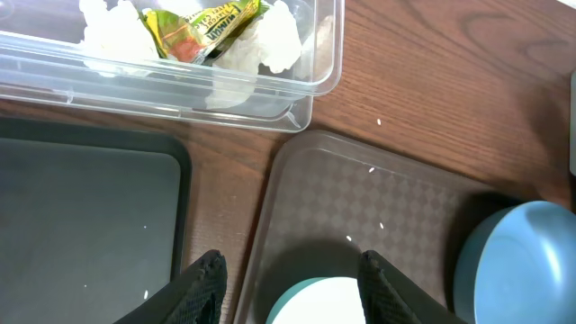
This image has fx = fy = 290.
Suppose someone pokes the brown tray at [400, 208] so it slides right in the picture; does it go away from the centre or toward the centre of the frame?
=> away from the centre
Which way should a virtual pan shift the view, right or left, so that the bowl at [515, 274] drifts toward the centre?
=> right
